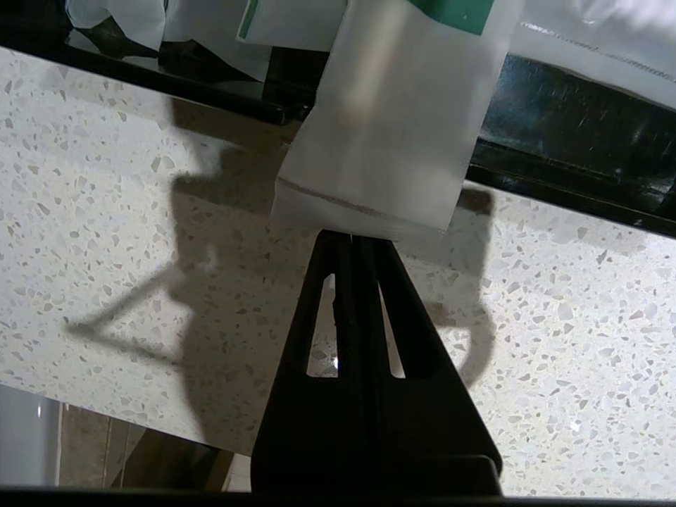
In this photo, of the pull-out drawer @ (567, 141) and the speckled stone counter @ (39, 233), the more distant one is the speckled stone counter.
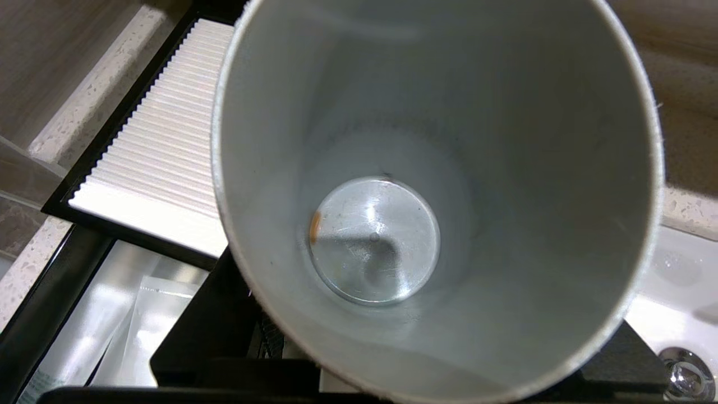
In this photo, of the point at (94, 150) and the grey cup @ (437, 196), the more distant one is the point at (94, 150).
